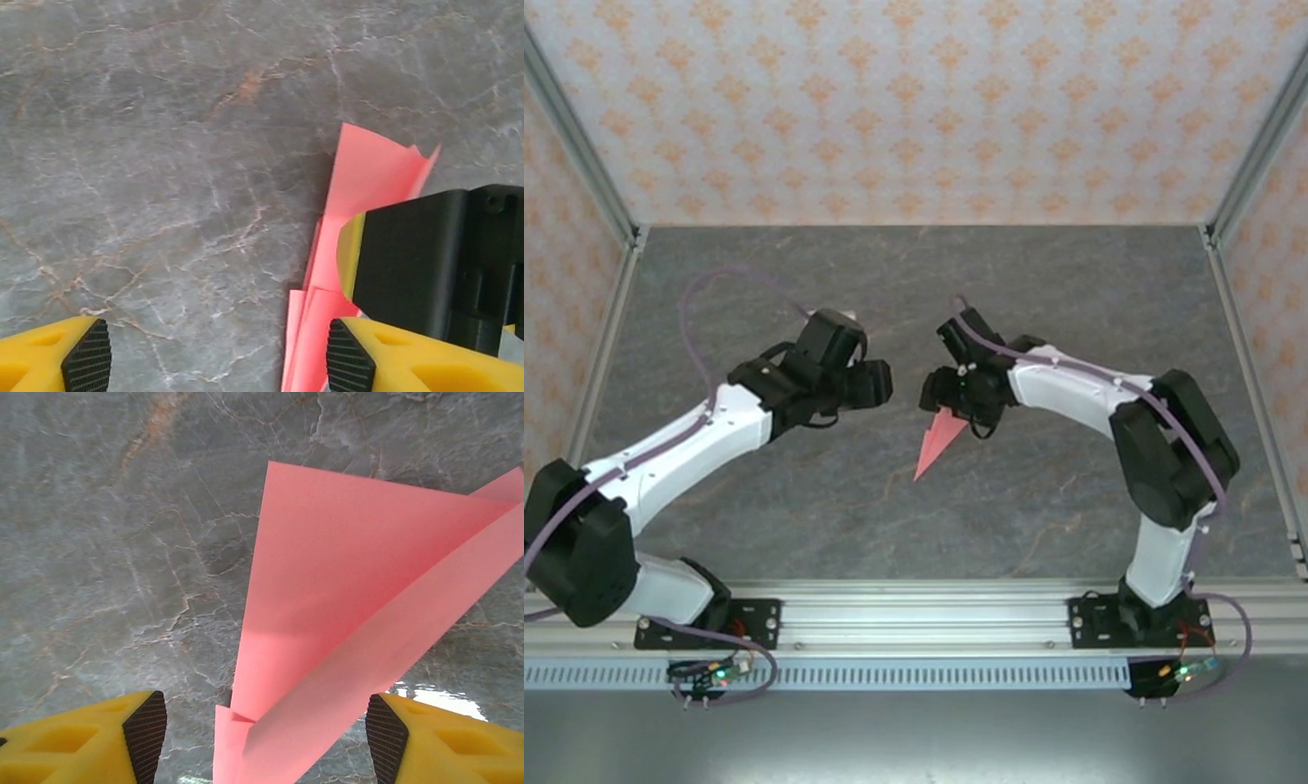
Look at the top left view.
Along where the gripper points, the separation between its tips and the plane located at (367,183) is 173 mm.
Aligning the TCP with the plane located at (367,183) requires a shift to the right.
